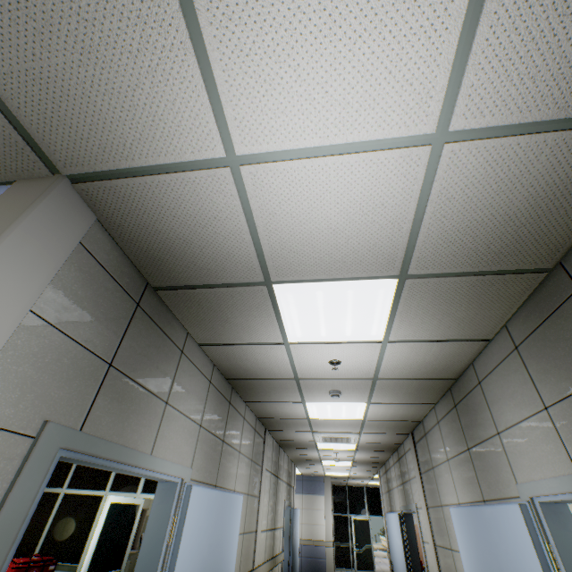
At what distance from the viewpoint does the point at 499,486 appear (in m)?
2.76

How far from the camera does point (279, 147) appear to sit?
1.40m

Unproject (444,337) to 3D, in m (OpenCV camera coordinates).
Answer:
(1.52, 0.49, 2.75)

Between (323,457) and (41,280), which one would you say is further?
(323,457)

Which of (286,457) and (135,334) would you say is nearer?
(135,334)

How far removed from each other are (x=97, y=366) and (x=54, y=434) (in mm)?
416

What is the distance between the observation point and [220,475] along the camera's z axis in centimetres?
362

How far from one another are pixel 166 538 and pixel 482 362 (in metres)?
3.37

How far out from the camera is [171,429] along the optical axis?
2.57 meters

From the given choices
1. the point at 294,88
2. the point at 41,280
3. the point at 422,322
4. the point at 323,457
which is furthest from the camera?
the point at 323,457

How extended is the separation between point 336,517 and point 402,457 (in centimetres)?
1090

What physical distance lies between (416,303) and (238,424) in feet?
11.1

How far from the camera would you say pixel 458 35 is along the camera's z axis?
105cm

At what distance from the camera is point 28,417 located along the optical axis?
54.0 inches

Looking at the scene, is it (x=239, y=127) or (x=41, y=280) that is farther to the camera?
(x=41, y=280)

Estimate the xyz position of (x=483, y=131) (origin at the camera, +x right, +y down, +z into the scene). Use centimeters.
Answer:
(91, -71, 131)

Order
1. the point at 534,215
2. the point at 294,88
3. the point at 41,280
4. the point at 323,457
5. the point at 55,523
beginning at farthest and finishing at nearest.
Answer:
the point at 323,457 > the point at 55,523 > the point at 534,215 > the point at 41,280 > the point at 294,88

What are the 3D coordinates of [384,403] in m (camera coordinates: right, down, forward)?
(1.52, 1.81, 4.40)

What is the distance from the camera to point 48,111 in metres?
1.33

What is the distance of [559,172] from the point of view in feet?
4.70

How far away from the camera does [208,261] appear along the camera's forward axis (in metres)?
2.08

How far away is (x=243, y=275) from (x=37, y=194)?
126 cm

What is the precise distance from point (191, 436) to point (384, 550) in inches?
1177
